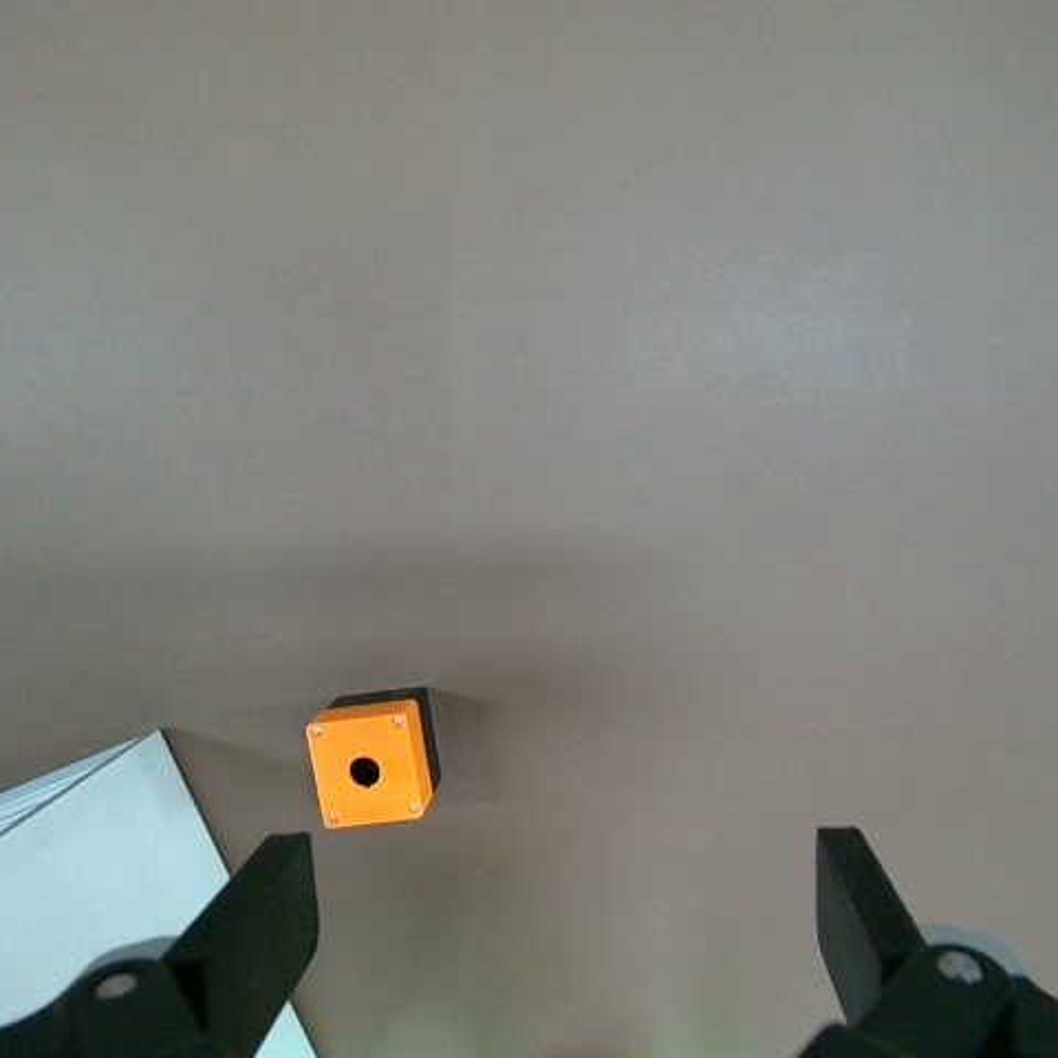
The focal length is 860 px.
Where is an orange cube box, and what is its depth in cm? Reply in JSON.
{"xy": [375, 759], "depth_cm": 58.9}
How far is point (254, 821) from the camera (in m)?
0.664
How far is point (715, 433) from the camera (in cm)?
61.9
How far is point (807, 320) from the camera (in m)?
0.607
